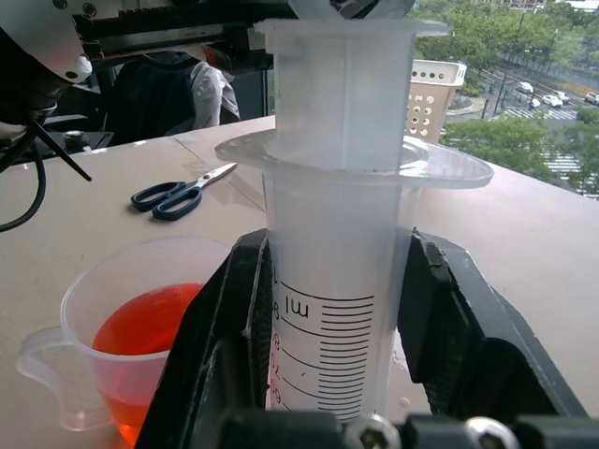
**For point (435, 152) and point (124, 225), which is farther from the camera?
1) point (124, 225)
2) point (435, 152)**
1

**From the camera, how far is point (96, 353)?
1) 10.8cm
2) 17.2cm**
2

**In the actual world, point (332, 119) is how far from point (435, 152)?
1) 1.8cm
2) 7.9cm
3) 4.8cm
4) 2.9cm**
4

**How far does the camera sit from point (332, 217)?
1) 3.9cm
2) 7.6cm**
2

**I'd like the distance from the camera to point (332, 119).
1) 1.2cm
2) 2.2cm
3) 7.4cm
4) 4.0cm**
3

**Say the depth of point (286, 23).
1) 3.4cm
2) 7.1cm
3) 0.8cm
4) 1.7cm**
2

**Estimate the camera's range to point (400, 121).
1) 4.1cm
2) 7.3cm**
2

